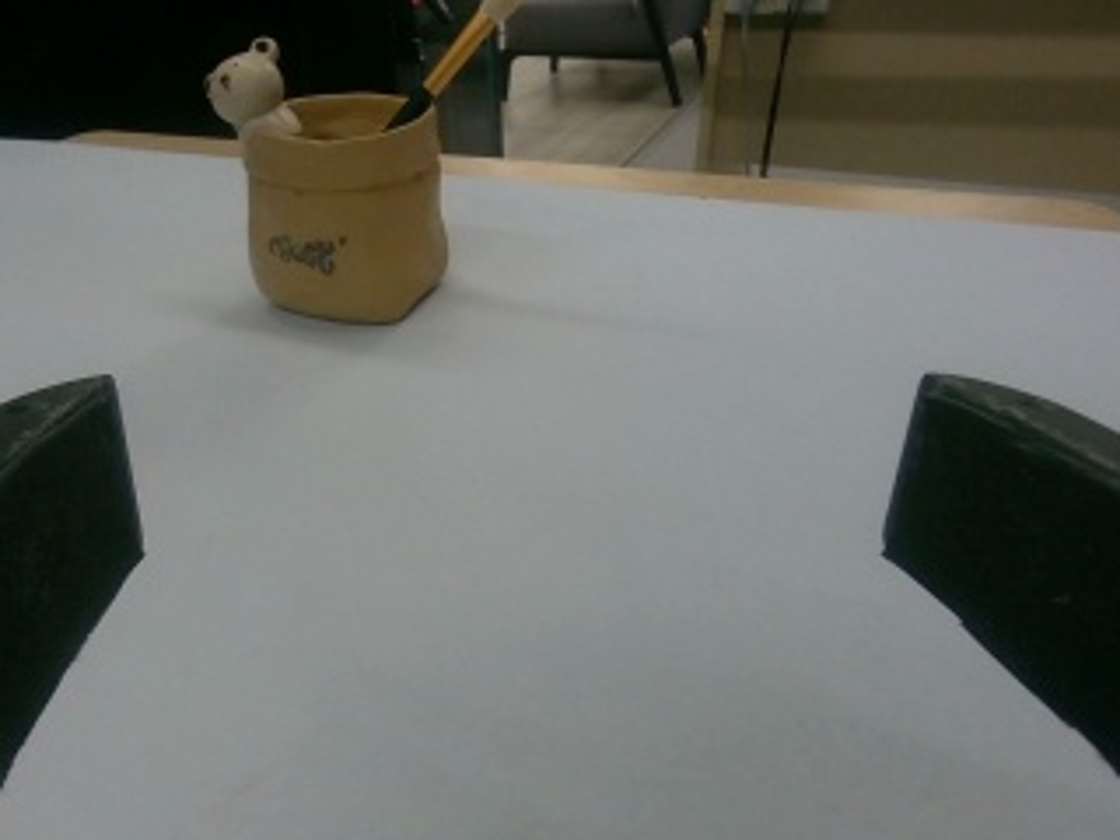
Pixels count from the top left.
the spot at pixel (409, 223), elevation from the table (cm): 3.9
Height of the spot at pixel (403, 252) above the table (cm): 2.9
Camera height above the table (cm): 14.7
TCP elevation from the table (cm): 7.5
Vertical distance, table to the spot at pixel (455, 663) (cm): 0.0
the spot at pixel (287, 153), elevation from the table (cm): 7.1
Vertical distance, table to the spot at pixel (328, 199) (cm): 5.4
